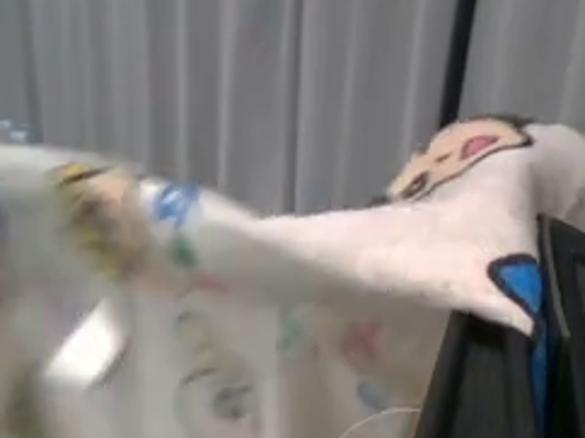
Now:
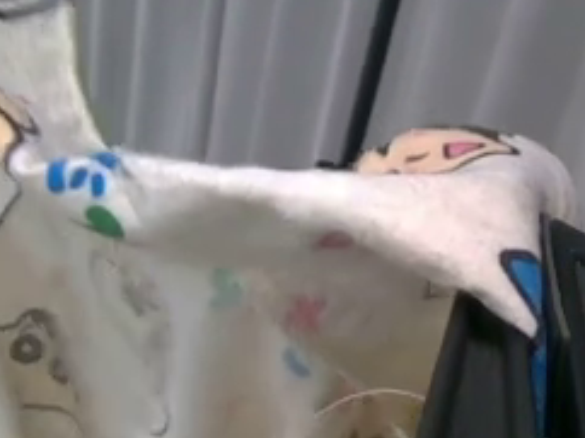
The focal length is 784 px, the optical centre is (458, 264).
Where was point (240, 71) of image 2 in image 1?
[314, 183]
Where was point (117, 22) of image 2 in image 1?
[199, 151]
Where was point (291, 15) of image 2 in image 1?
[358, 127]
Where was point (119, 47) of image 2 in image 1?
[203, 172]
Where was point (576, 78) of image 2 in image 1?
out of view
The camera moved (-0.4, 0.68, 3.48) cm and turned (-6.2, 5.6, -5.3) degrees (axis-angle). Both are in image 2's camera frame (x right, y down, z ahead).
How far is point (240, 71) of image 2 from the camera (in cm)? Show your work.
In image 1: (314, 183)
Lens distortion: small
Corrected for the turn = (314, 183) rotated by (6.2, -5.6, 5.3) degrees = (242, 76)
Disparity in y = 76 - 71 = 5 px, too small to triangulate
Depth ≈ 182.7 cm
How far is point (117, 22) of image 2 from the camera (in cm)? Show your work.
In image 1: (199, 151)
Lens distortion: small
Corrected for the turn = (199, 151) rotated by (6.2, -5.6, 5.3) degrees = (120, 28)
Disparity in y = 28 - 22 = 6 px, too small to triangulate
Depth ≈ 208.8 cm
